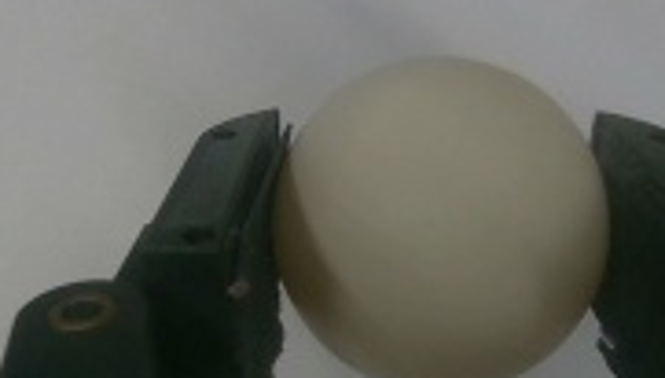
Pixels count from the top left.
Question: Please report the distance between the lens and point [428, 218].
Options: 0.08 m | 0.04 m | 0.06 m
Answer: 0.08 m

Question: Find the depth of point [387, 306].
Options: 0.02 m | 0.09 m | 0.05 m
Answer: 0.09 m

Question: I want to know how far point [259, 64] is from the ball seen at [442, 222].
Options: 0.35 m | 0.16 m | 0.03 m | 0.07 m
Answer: 0.16 m

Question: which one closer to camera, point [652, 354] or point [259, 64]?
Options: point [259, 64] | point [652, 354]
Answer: point [652, 354]

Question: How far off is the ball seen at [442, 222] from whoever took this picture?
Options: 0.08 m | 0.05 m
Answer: 0.08 m

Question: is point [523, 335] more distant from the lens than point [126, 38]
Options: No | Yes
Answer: No

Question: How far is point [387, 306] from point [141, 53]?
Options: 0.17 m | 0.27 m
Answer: 0.17 m

